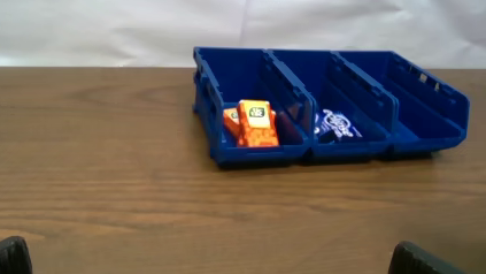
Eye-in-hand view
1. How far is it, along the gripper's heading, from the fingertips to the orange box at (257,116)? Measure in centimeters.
About 30.6cm
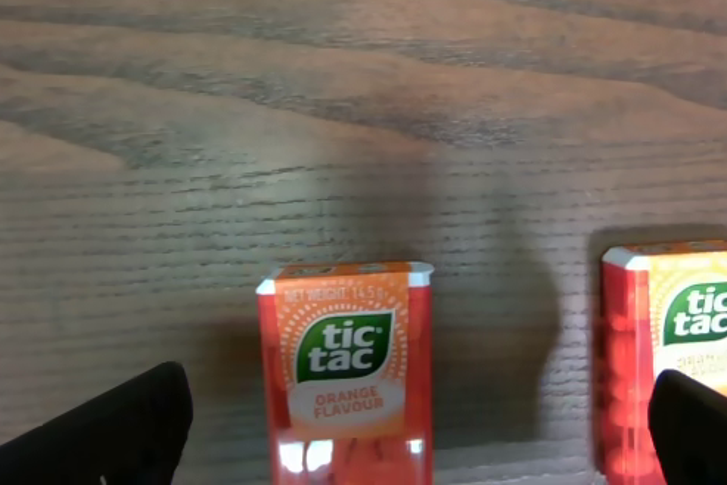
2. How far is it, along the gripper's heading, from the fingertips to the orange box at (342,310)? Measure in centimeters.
About 1.4cm
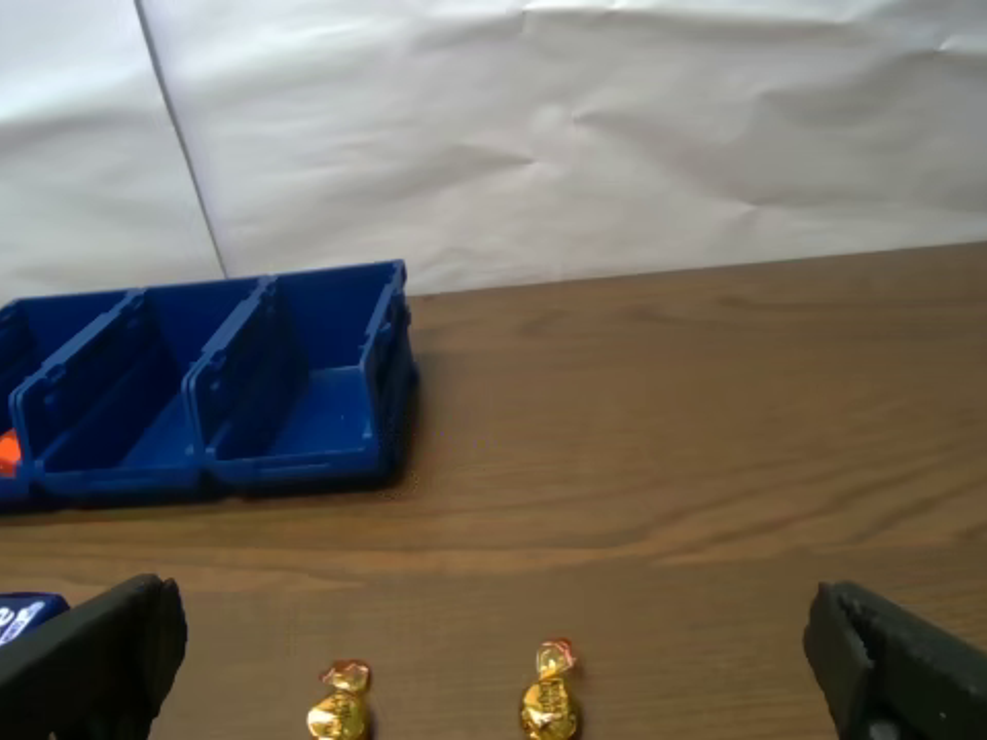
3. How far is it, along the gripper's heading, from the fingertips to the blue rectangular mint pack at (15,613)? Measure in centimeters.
About 14.0cm
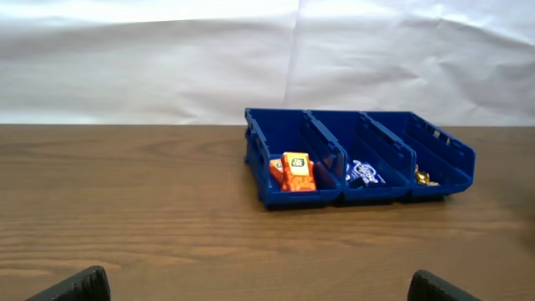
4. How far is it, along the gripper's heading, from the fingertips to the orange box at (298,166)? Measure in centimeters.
About 30.6cm
